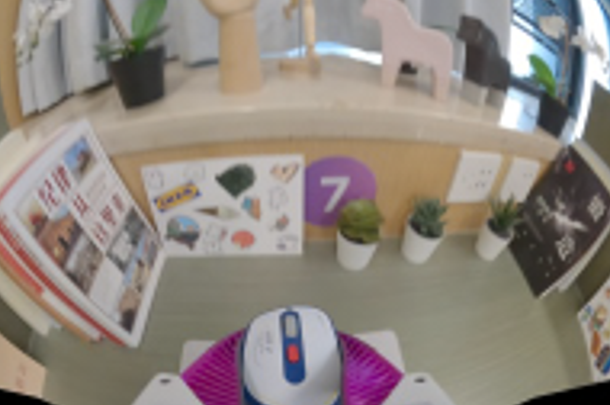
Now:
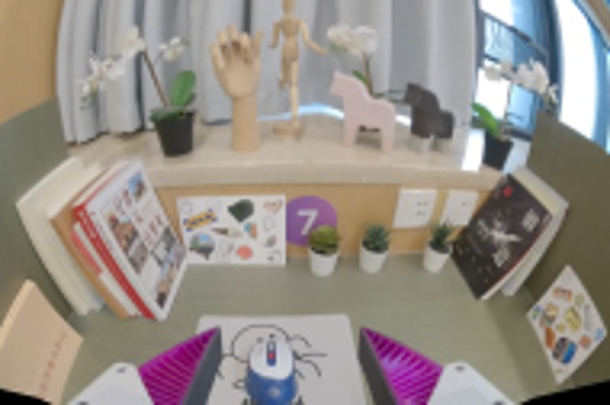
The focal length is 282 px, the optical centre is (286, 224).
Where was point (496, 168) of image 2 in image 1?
[554, 136]
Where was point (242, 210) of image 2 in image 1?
[238, 180]
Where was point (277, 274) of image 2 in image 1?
[292, 269]
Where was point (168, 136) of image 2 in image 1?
[127, 81]
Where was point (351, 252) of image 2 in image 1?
[392, 234]
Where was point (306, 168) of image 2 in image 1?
[336, 115]
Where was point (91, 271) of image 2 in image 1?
[32, 290]
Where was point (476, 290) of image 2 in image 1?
[535, 286]
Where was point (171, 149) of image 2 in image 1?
[133, 98]
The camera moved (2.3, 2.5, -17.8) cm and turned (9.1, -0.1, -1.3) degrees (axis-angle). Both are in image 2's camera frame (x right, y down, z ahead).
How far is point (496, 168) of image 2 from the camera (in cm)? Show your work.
Match in image 1: (554, 136)
Lens distortion: too large to triangulate
Estimated depth ~ 51.7 cm
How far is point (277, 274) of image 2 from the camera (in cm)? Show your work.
Match in image 1: (292, 269)
Lens distortion: small
With the camera's turn undone = (292, 269) rotated by (-9.1, 0.1, 1.3) degrees = (291, 317)
Disparity in y = 317 - 274 = 43 px
Pixels from centre = 317 - 224 = 93 px
Depth = (focal length * move down - pixels from centre * move ahead) / disparity = (282 * 2.5 - 93 * (-17.8)) / 43 = (705 - (-1655.4)) / 43 = 2360.4 / 43 = 54.9 cm
